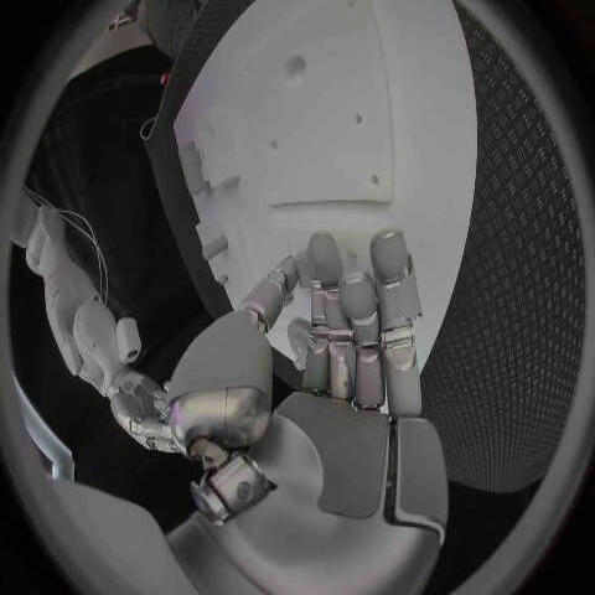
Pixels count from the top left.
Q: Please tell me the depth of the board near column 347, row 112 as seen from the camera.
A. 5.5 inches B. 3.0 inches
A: B.
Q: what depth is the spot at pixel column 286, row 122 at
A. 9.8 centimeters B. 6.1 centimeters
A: A.
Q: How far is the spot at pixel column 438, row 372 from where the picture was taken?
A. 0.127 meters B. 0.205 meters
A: A.
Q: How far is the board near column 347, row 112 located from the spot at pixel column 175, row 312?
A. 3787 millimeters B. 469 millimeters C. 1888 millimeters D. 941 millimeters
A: C.
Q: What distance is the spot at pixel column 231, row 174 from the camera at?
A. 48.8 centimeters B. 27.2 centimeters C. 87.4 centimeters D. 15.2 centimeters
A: D.
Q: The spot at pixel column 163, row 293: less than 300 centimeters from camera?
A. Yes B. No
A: A.
